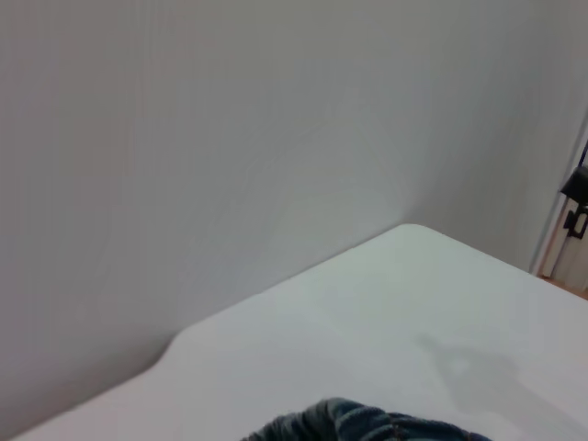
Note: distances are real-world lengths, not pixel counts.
**Question:** Please determine how far apart the point at [254, 231] and the point at [241, 412] are.
**Answer:** 164 mm

**Question:** Is the point at [302, 16] at a shallower depth than the point at [536, 77]? True or false?
**Answer:** True

**Question:** Report the depth value at the point at [254, 231].
**Answer:** 516 mm

**Question:** distance between the point at [536, 77] and the point at [302, 16]?
**Answer:** 538 mm

**Question:** what depth is the point at [53, 333] at
**Answer:** 401 mm

**Question:** What's the range from the camera to the point at [241, 412]?
**Answer:** 421 mm

